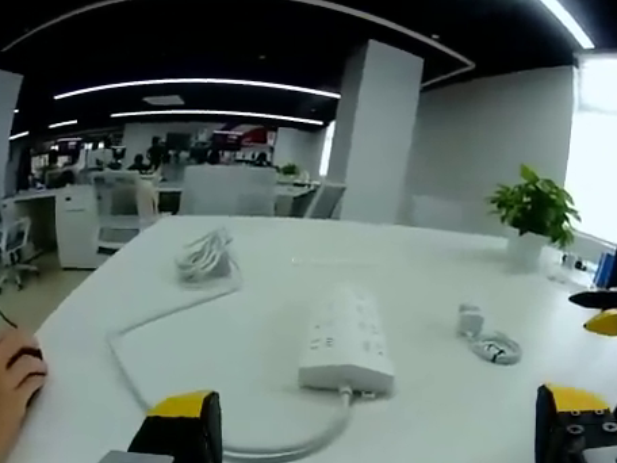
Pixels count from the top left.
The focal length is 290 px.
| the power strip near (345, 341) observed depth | 0.28 m |
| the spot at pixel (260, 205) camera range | 1.33 m |
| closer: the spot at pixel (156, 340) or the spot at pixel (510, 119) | the spot at pixel (156, 340) |
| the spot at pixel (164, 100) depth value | 5.04 m |
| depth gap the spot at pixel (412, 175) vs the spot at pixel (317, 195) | 1.99 m |
